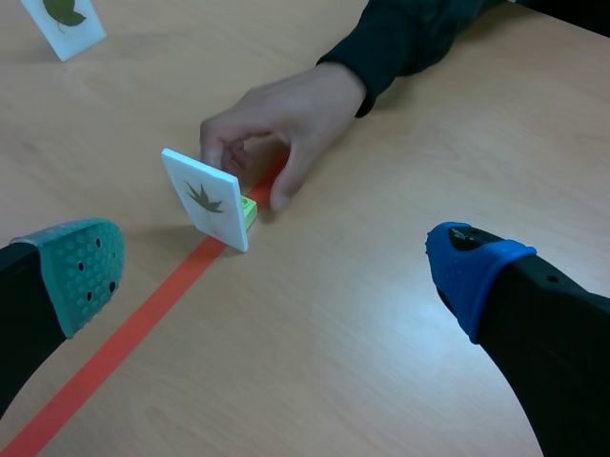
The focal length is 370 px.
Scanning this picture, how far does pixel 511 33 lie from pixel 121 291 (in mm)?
528

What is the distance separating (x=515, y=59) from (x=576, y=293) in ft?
1.55

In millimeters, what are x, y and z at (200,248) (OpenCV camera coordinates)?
(-94, 19, 318)

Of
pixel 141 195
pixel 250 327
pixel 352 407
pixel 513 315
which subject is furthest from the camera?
pixel 141 195

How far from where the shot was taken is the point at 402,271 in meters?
0.31

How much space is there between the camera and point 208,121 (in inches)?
11.60

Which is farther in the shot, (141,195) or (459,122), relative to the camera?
(459,122)

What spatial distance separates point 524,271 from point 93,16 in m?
0.51

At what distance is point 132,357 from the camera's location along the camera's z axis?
10.84 inches

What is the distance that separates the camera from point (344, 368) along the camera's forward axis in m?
0.27

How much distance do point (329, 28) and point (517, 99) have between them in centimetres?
23.9

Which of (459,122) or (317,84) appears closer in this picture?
(317,84)

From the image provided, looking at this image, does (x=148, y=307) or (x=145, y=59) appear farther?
(x=145, y=59)

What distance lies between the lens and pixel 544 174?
0.36 meters

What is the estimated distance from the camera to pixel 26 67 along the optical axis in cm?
41.9

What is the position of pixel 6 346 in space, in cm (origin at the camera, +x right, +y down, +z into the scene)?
(-6.3, 2.5, 7.6)

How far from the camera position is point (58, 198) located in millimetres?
339

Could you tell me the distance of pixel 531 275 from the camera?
0.244 feet

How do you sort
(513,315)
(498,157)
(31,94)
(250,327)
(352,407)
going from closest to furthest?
(513,315) → (352,407) → (250,327) → (498,157) → (31,94)

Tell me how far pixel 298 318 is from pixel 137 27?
414 millimetres

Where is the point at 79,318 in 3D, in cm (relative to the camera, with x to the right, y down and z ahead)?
(-6.0, 2.4, 9.5)

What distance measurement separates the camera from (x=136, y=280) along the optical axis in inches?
11.96

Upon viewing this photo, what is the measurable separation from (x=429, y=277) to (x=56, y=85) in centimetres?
43.9
